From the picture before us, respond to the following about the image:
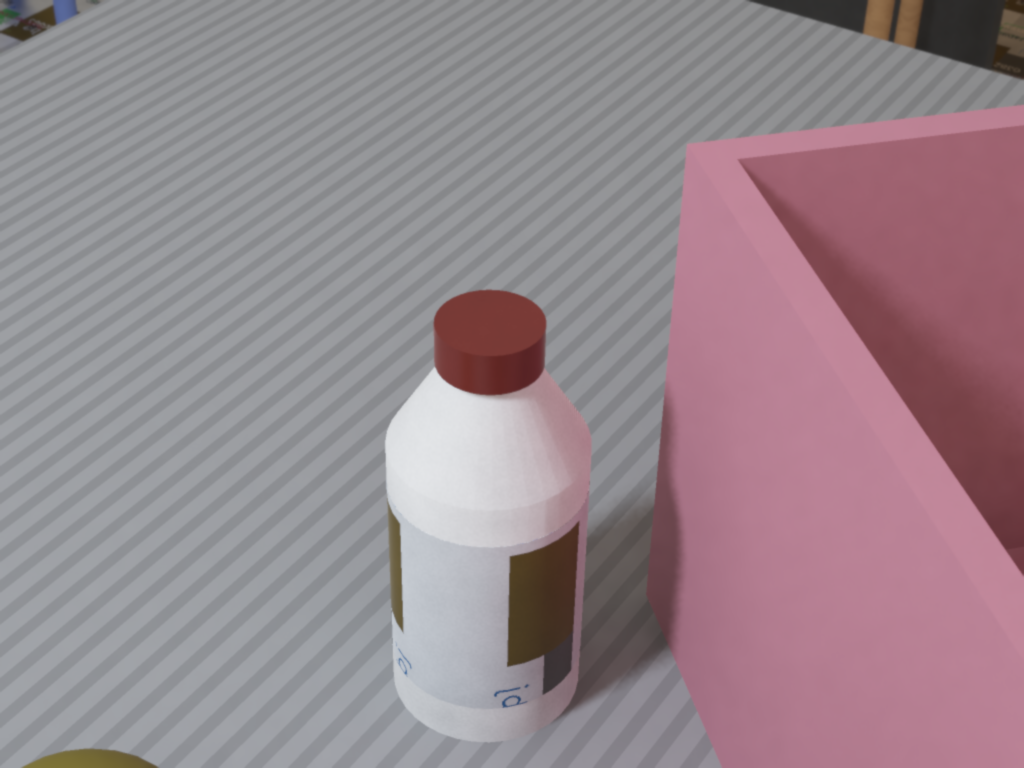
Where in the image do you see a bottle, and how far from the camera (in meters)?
[487, 527], 0.466 meters

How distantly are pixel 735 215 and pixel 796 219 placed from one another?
0.04 m

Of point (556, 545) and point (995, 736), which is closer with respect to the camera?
point (995, 736)

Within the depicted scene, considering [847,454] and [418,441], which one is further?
[418,441]

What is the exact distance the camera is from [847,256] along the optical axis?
0.49 m

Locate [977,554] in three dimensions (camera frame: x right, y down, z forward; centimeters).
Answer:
(9.2, 3.4, 34.1)

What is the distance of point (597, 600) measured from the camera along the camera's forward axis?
1.861 feet

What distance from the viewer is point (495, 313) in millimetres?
462

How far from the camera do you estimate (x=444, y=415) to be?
462mm

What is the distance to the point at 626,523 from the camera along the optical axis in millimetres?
597

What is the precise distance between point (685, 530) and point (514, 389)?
90mm

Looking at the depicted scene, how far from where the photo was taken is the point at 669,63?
86.4 centimetres

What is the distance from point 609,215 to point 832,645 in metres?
0.37

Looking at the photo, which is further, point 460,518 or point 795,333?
point 460,518

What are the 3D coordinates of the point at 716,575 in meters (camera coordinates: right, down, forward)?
(0.058, 0.055, 0.493)

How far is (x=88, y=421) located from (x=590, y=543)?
0.631 feet

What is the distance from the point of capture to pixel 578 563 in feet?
1.63

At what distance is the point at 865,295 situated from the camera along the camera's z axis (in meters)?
0.50
